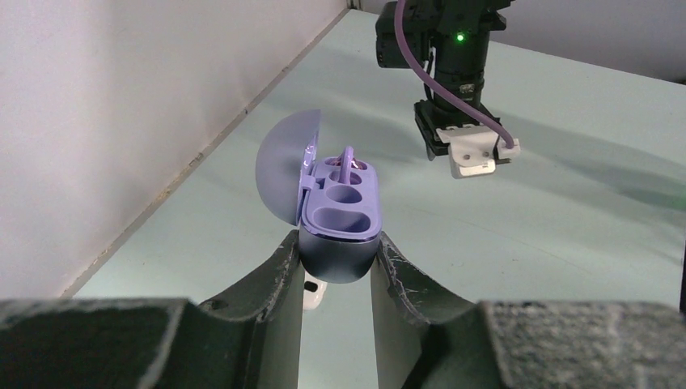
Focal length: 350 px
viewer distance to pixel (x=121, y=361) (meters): 0.030
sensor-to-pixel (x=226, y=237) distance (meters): 0.525
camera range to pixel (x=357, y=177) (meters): 0.134
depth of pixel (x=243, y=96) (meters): 0.675
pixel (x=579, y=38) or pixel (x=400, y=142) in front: pixel (x=400, y=142)
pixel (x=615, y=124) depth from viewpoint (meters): 0.575
